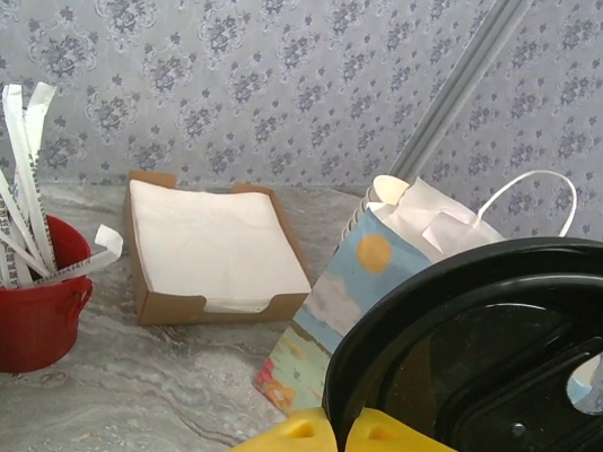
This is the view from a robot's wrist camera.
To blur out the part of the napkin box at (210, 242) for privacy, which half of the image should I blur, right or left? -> Left.
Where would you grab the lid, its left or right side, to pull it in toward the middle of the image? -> Left.
